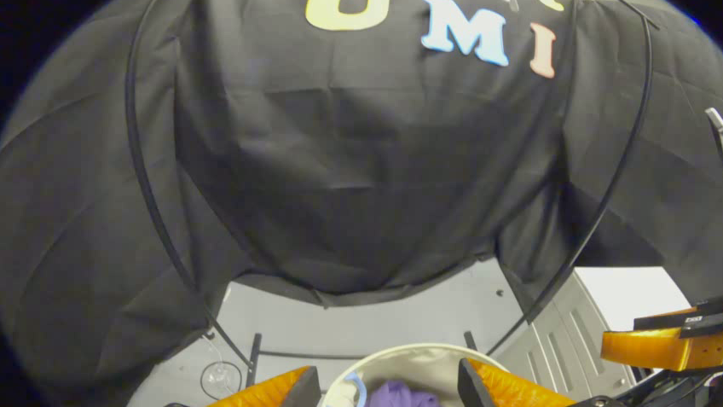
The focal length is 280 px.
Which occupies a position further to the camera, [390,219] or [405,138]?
[390,219]

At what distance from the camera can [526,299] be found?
1094 mm

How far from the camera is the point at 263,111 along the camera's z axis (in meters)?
0.786

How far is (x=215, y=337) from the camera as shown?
2.756 ft

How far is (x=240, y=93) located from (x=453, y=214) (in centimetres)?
93.5

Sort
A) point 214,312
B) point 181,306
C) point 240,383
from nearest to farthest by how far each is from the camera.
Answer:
point 240,383 → point 181,306 → point 214,312

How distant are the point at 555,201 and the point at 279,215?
1275 millimetres

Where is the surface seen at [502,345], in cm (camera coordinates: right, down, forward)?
(56.4, 63.7, 84.3)

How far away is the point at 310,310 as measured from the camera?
1017 millimetres

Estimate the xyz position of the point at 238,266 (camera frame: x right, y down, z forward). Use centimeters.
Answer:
(-54.8, 29.8, 108.2)

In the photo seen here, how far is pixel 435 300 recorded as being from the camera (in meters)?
1.113

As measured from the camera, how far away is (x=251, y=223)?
3.220 ft

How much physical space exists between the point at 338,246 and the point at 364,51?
0.791 meters

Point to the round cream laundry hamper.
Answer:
(381, 359)

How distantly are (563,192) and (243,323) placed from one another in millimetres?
1594

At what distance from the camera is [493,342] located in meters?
0.903

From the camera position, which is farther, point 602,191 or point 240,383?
point 602,191

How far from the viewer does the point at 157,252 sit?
0.711 m
